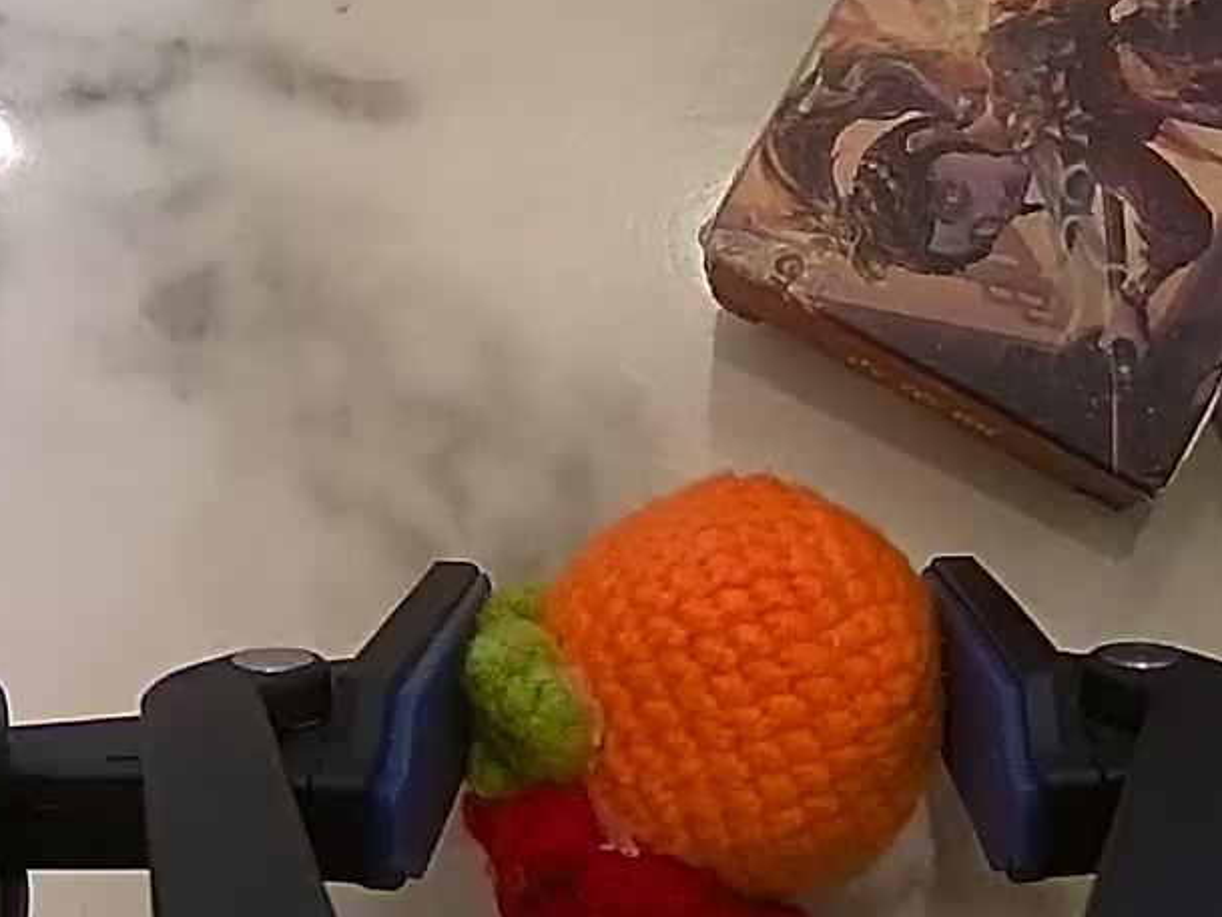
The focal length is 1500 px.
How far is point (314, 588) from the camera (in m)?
0.170
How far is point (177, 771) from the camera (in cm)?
8.6
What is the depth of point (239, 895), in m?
0.073
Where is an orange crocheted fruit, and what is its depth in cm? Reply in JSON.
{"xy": [755, 649], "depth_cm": 12.2}
